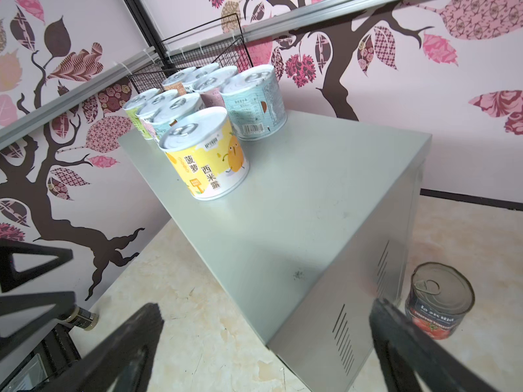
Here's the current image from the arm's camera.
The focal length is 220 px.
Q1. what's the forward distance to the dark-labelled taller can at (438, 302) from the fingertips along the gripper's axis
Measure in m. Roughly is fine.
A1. ~0.14 m

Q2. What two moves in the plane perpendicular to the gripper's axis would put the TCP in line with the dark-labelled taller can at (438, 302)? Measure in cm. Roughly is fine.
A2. right: 25 cm, down: 19 cm

